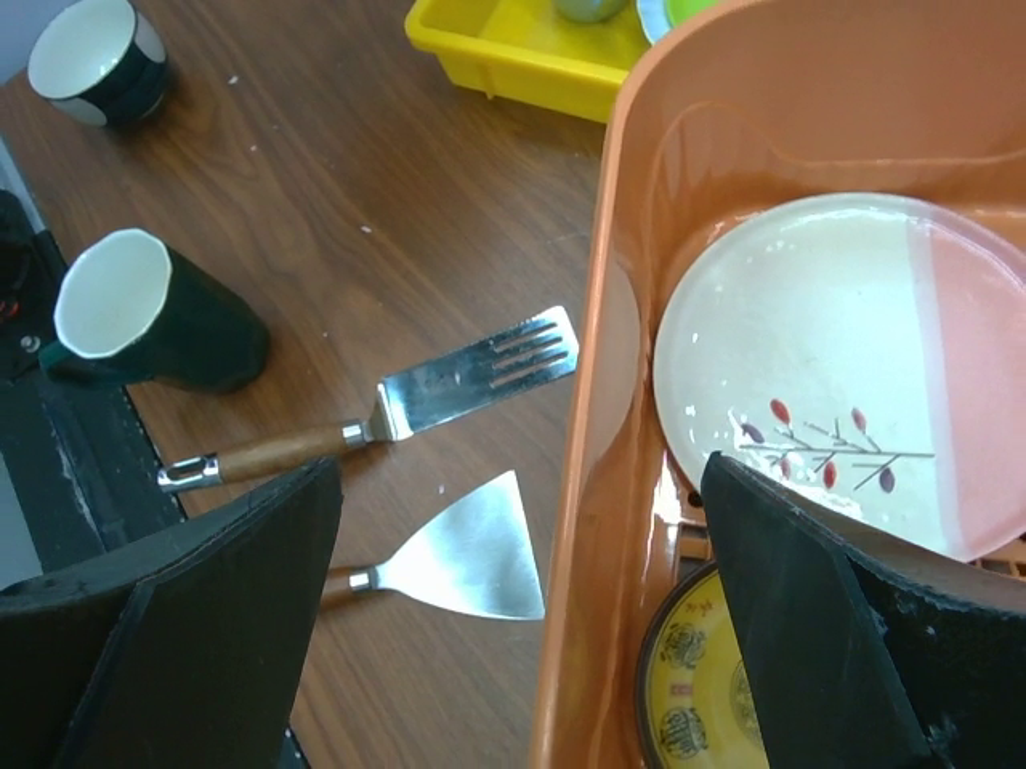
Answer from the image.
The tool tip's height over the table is twenty-four centimetres.
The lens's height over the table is thirty-eight centimetres.
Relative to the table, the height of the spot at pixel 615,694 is five centimetres.
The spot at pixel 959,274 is four centimetres above the table.
